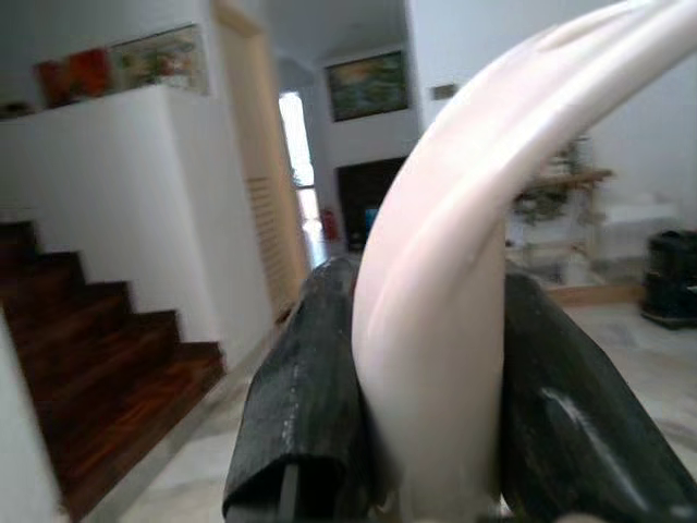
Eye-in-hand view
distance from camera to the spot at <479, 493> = 0.063 meters
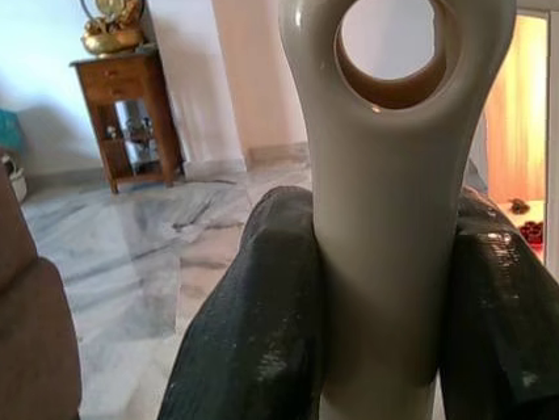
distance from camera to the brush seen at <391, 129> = 0.063 meters
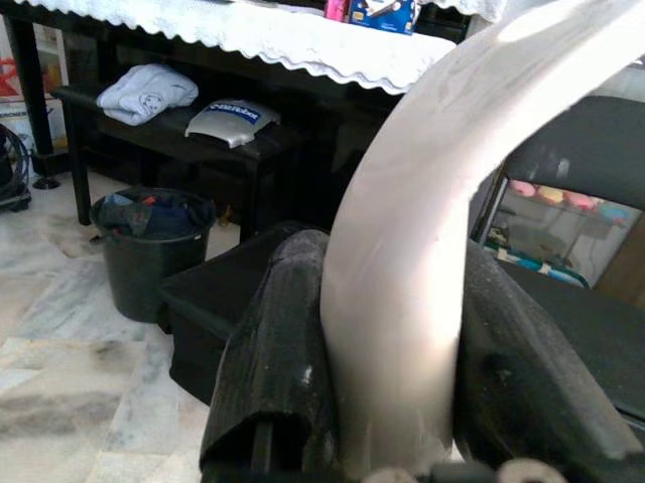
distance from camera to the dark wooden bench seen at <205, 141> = 0.937 meters
